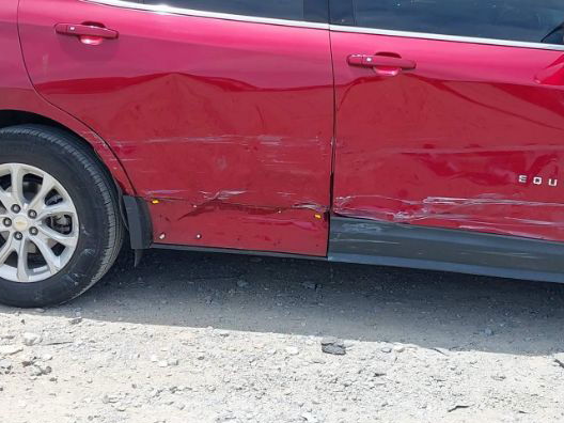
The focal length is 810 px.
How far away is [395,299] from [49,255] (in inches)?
63.4

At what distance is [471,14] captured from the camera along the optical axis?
3300 mm

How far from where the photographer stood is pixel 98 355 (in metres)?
3.40

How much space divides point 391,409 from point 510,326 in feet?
3.03

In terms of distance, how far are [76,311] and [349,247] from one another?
129 cm

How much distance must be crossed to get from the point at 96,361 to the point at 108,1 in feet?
5.00

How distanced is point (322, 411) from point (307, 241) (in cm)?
80

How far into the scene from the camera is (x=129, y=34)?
3451mm

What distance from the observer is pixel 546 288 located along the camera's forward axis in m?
4.07

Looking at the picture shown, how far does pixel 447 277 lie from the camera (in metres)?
4.16

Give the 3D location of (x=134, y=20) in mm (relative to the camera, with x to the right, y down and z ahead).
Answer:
(-634, -818, 3468)

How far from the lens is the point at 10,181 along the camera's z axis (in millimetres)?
3714

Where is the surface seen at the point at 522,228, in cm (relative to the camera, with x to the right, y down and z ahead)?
(100, 7, 335)

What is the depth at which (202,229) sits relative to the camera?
3660mm

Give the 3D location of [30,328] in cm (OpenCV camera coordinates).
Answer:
(-109, 50, 363)

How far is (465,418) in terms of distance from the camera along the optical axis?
298 cm

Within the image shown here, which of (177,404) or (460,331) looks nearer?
(177,404)

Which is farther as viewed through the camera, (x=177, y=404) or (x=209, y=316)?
(x=209, y=316)

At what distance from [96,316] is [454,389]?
1.61 meters

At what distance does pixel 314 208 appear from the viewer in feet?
11.5
